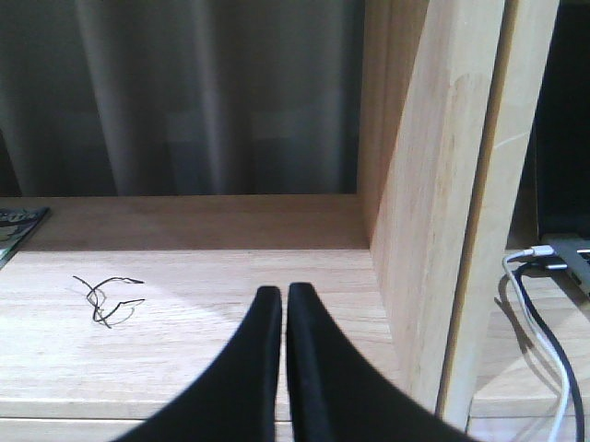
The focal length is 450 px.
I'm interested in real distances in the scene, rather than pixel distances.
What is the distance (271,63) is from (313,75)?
0.055m

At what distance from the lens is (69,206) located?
52.7 cm

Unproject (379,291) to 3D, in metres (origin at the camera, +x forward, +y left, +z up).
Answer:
(0.368, -0.077, -0.073)

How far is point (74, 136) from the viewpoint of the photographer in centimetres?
60.6

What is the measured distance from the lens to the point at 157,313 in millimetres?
366

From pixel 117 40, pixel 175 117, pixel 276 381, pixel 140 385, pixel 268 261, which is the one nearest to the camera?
pixel 276 381

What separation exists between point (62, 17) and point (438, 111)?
491mm

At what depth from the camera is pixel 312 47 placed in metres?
0.555

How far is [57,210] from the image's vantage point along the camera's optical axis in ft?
1.709

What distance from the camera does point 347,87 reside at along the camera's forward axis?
1.875 ft

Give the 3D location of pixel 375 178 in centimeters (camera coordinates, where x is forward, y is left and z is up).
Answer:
(40.7, -8.2, 2.0)

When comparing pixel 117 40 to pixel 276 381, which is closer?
pixel 276 381

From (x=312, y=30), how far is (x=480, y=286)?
399 millimetres

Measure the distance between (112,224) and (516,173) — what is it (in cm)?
40.0

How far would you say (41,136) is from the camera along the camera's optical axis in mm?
607

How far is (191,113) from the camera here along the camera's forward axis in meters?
0.591

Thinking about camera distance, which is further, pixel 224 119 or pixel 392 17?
pixel 224 119

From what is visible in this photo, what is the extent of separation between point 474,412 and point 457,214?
0.485 ft

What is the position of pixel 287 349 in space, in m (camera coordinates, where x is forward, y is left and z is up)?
(0.077, 0.000, -0.025)

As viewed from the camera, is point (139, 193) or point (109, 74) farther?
point (139, 193)

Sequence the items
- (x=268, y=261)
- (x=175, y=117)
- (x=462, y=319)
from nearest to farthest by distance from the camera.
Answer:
(x=462, y=319) < (x=268, y=261) < (x=175, y=117)

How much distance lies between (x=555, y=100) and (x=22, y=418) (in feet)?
1.614

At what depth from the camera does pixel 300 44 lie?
1.816 ft
